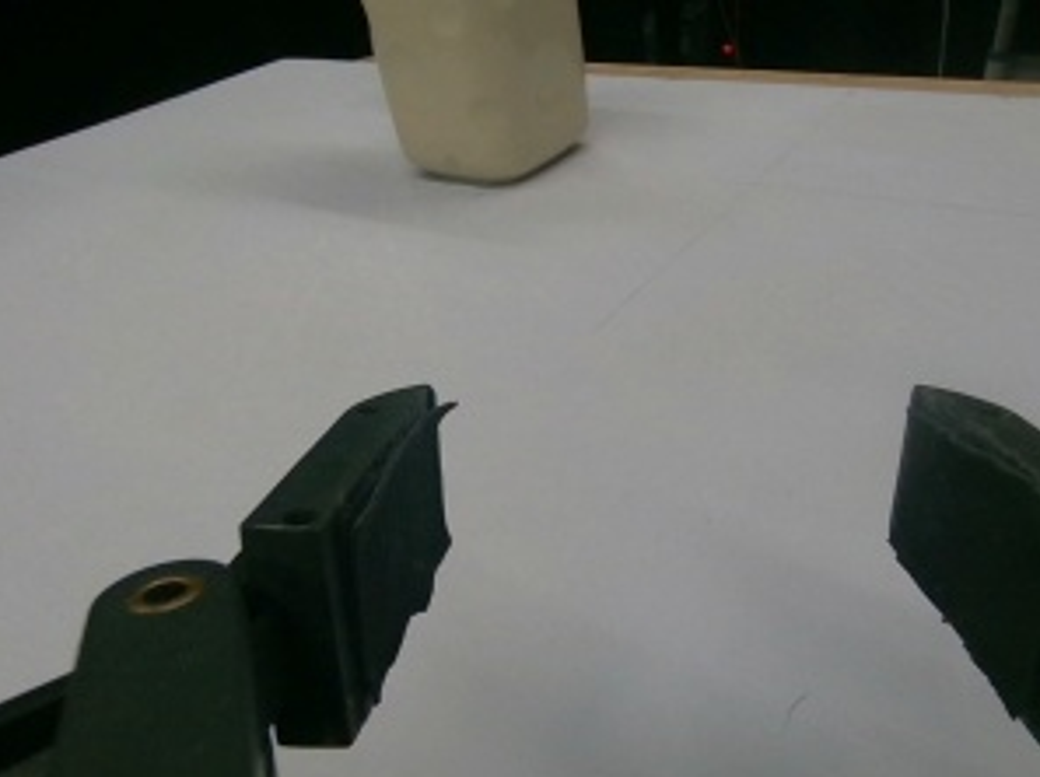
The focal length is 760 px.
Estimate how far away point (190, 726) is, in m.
0.06
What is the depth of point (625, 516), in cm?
18.5
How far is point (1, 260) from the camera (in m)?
0.36
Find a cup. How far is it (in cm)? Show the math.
Pixel: (477, 89)
Endpoints: (386, 92), (583, 92)
Size in pixels = 583 − 386 = 197 px
Actual size ≈ 9.4 cm
Distance from the camera = focal length × actual size ÷ size in pixels = 760 × 9.4 ÷ 197 = 36.3 cm
